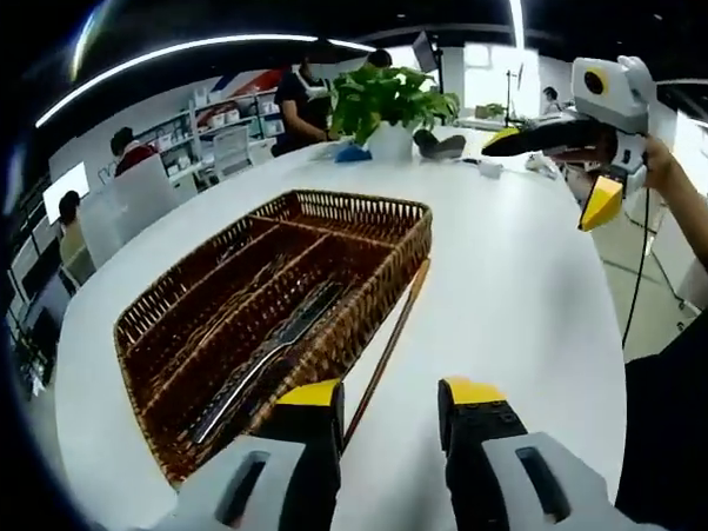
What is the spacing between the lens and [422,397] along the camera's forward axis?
152 millimetres

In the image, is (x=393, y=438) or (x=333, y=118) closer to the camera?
(x=393, y=438)

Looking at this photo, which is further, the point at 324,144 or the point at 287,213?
the point at 324,144

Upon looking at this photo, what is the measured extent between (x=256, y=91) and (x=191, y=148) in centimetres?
169.9

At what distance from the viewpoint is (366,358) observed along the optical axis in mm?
187

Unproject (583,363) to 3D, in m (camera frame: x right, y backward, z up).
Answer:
(0.193, -0.130, -0.082)

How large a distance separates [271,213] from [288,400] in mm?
333

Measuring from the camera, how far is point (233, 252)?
1.061 ft

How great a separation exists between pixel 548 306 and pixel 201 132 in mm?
5150

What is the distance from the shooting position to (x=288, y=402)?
88mm

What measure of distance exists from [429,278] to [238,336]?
0.636 feet

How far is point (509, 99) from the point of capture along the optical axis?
1.95 m

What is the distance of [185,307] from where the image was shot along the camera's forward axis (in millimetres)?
212

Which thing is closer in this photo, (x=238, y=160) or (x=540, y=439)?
(x=540, y=439)

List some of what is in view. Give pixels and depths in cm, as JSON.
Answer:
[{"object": "thin brown stick", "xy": [388, 346], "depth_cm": 19.2}, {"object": "brown wicker cutlery basket", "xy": [420, 237], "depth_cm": 24.7}, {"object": "potted green plant", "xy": [382, 93], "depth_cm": 50.4}]

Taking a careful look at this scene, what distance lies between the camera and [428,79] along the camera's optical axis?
0.49 meters

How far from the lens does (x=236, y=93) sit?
3596 millimetres

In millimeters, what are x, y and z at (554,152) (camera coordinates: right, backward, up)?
(197, -171, 120)
